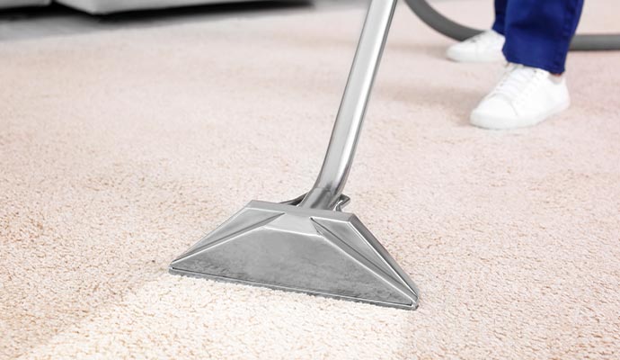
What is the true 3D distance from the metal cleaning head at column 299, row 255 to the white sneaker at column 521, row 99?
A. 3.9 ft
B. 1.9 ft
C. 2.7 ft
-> C. 2.7 ft
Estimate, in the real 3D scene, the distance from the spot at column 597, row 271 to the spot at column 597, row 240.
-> 0.3 ft
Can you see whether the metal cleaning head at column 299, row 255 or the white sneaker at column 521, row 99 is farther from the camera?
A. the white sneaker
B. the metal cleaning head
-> A. the white sneaker
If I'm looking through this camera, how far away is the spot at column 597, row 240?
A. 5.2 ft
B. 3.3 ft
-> A. 5.2 ft
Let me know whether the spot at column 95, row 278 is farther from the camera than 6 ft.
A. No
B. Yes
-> A. No
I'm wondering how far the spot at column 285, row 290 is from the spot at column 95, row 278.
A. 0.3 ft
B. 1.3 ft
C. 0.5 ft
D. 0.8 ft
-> D. 0.8 ft
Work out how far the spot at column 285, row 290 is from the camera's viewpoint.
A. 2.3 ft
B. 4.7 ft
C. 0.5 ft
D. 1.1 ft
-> B. 4.7 ft
